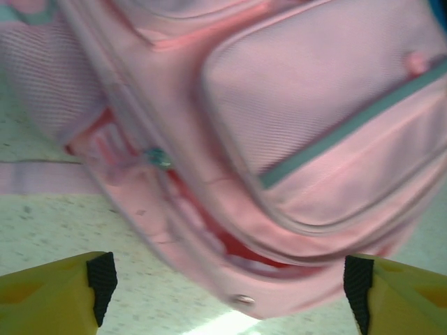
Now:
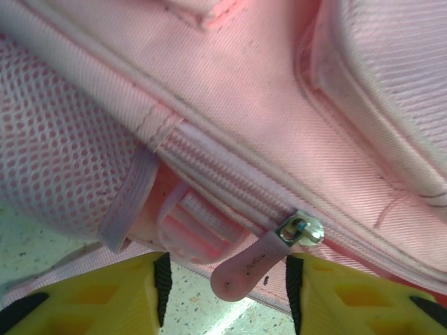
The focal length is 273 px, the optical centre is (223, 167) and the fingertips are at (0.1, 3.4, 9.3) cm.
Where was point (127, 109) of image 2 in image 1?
[102, 68]
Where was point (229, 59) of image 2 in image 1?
[156, 68]
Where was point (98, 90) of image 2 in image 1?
[92, 56]
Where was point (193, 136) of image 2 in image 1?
[125, 90]
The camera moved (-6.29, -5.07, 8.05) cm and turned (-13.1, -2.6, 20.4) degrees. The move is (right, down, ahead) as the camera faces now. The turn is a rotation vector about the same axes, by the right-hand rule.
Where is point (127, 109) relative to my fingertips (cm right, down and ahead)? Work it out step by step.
In image 1: (102, 68)
Lens distortion: small
Corrected for the turn = (102, 68) rotated by (13.1, 2.6, -20.4) degrees = (65, 47)
Parallax in x = 65 - 127 = -62 px
Pixels from centre = 65 - 223 = -158 px
Depth = (focal length * move right - pixels from centre * move ahead) / parallax = (273 * (-6.29) - (-158) * 8.05) / (-62) = (-1717.17 - (-1271.9)) / (-62) = -445.27 / (-62) = 7.2 cm
Right of the camera = (x - centre x) * depth / focal length = (127 - 223) * 7.2 / 273 = -2.5 cm
Down from the camera = (y - centre y) * depth / focal length = (109 - 167) * 7.2 / 273 = -1.5 cm
Offset = (right, down, depth) - fingertips = (-2.5, -1.5, 7.2) - (0.1, 3.4, 9.3) = (-2.6, -4.9, -2.1) cm
Would the fingertips close on that exact spot? no
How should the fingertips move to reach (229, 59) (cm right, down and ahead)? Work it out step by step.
In image 1: (156, 68)
Lens distortion: small
Corrected for the turn = (156, 68) rotated by (13.1, 2.6, -20.4) degrees = (118, 25)
Parallax in x = 118 - 229 = -111 px
Pixels from centre = 118 - 223 = -105 px
Depth = (focal length * move right - pixels from centre * move ahead) / parallax = (273 * (-6.29) - (-105) * 8.05) / (-111) = (-1717.17 - (-845.25)) / (-111) = -871.92 / (-111) = 7.9 cm
Right of the camera = (x - centre x) * depth / focal length = (229 - 223) * 7.9 / 273 = 0.2 cm
Down from the camera = (y - centre y) * depth / focal length = (59 - 167) * 7.9 / 273 = -3.1 cm
Offset = (right, down, depth) - fingertips = (0.2, -3.1, 7.9) - (0.1, 3.4, 9.3) = (0.1, -6.5, -1.4) cm
Would the fingertips close on that exact spot? no
